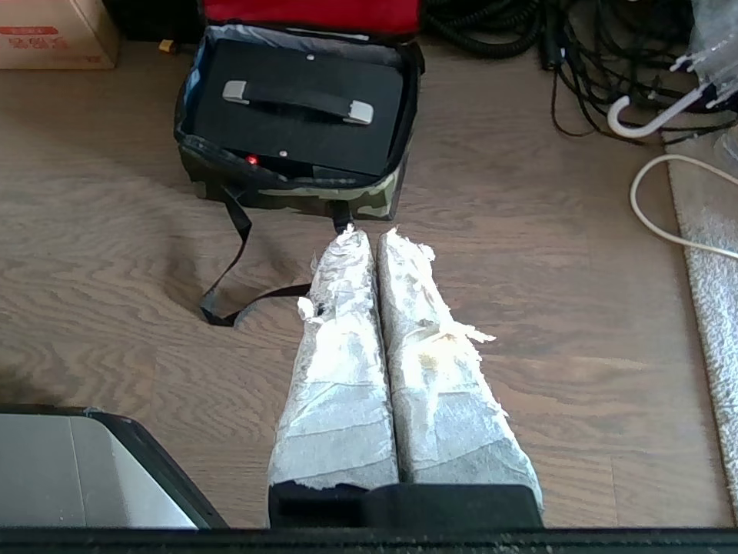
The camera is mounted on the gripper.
How far is the case located at (x=297, y=116) from point (x=464, y=101)? Answer: Roughly 32.3 cm.
Which object has the greater depth, the bag located at (x=297, y=198) or point (x=523, y=48)? Answer: Point (x=523, y=48).
What distance separates the case located at (x=297, y=116) from the camera? Answer: Roughly 63.2 cm.
Tell me the distance from the viewpoint to the loose black strap located at (x=236, y=253). Answer: Roughly 72.4 cm.
Judge whether point (x=550, y=429) lies more than 37 cm away from the camera. (Y/N) Answer: Y.
Need to know if point (x=396, y=195) is further from the camera than point (x=464, y=101). (Y/N) Answer: N.
camera to point (x=372, y=56) distance pls Answer: Roughly 67.2 cm.
